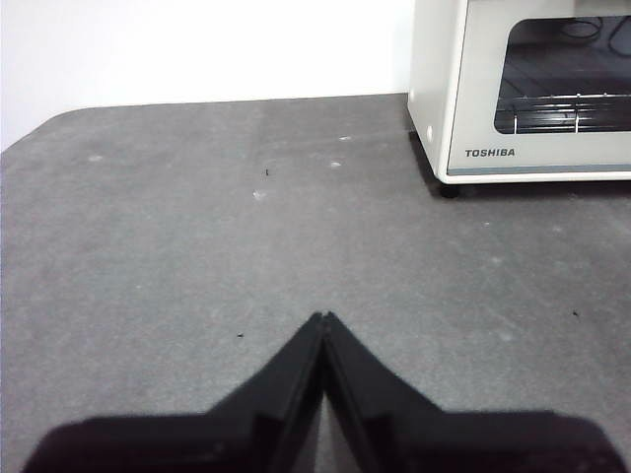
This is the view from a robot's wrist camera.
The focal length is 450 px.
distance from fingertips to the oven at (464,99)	11.5 inches.
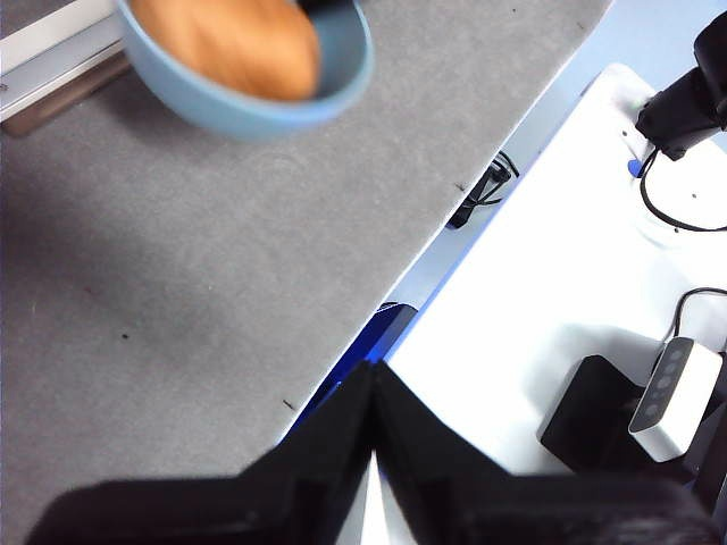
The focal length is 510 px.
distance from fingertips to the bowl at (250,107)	6.8 inches.
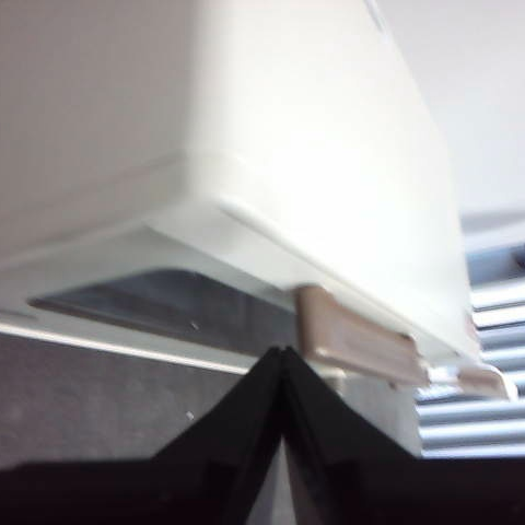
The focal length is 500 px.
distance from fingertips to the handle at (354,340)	3.6 inches.
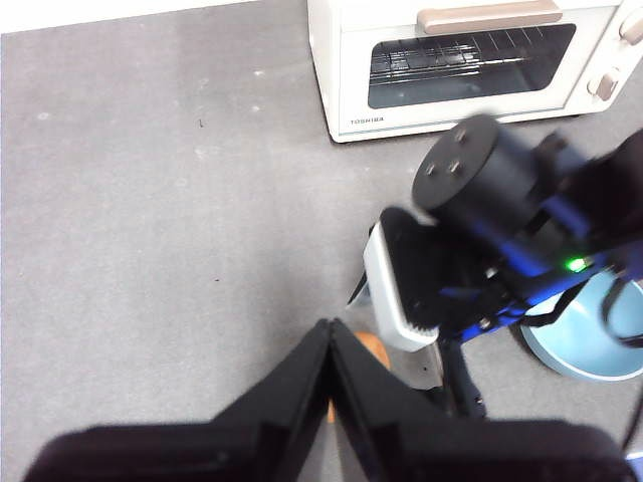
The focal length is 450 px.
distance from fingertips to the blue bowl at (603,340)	16.2 inches.
